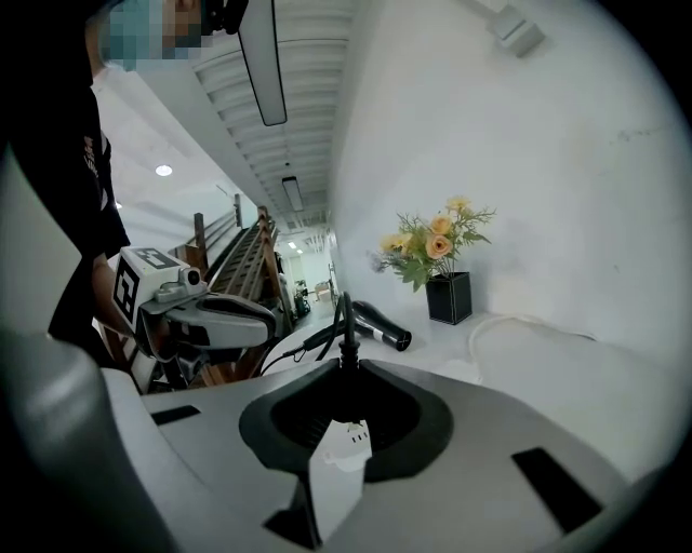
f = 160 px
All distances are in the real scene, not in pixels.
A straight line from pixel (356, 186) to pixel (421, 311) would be 124 centimeters long.
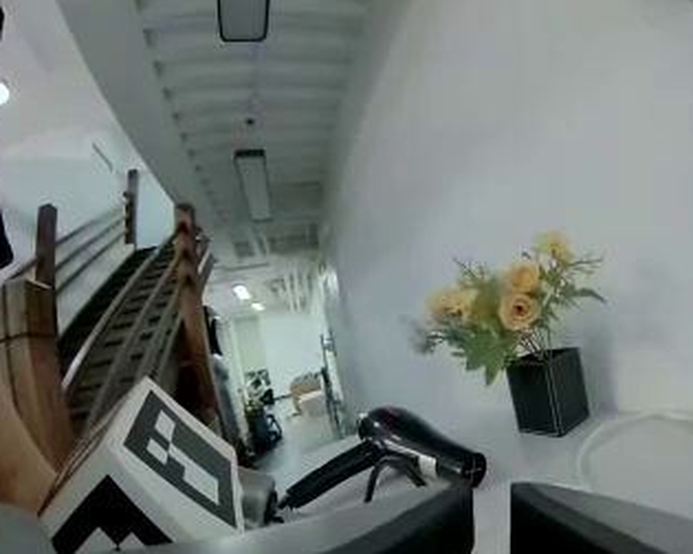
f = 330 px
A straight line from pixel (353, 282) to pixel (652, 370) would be 227 centimeters long.
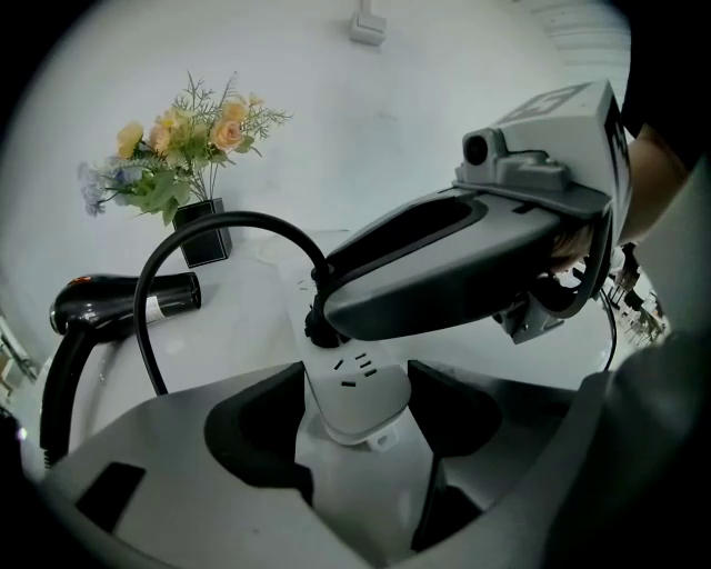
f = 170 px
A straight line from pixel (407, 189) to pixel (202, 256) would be 56 centimeters long.
